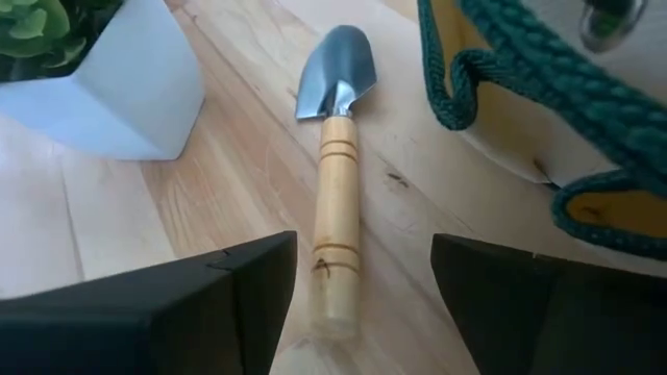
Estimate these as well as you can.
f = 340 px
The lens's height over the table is 0.132 m.
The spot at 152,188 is 0.000 m above the table.
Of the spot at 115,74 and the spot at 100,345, the spot at 115,74 is lower.
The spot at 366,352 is 0.000 m above the table.
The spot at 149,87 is 0.040 m above the table.
